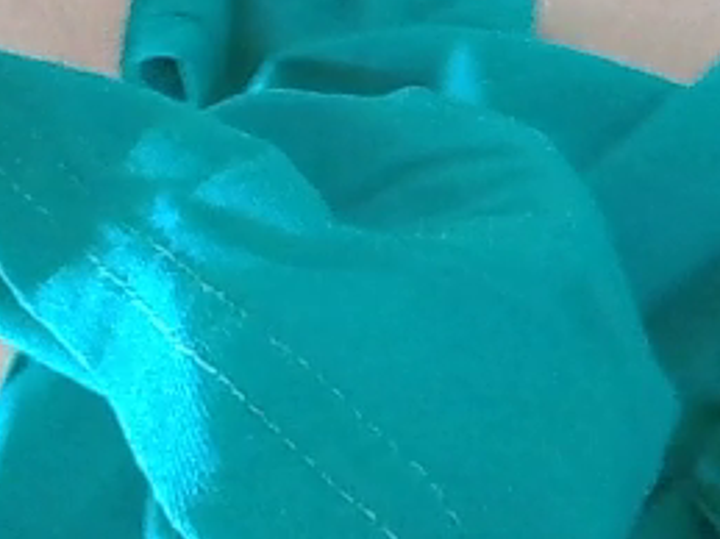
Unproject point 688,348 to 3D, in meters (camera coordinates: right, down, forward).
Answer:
(0.066, 0.016, 0.221)

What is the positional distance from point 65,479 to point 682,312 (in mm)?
129

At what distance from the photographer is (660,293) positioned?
213 millimetres

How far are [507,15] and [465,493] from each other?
20.2 cm

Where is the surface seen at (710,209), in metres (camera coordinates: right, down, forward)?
(0.067, -0.011, 0.212)

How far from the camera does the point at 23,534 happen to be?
21.1 centimetres

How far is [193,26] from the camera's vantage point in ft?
0.869

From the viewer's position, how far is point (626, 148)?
0.223m

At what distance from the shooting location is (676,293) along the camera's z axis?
0.216 metres

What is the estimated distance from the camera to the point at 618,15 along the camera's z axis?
11.37 inches

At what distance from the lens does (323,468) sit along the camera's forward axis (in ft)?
0.259

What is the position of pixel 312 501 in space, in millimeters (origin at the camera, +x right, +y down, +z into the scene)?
(-3, 16, 77)

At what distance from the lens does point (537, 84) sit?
23.9cm

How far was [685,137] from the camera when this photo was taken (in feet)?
0.724
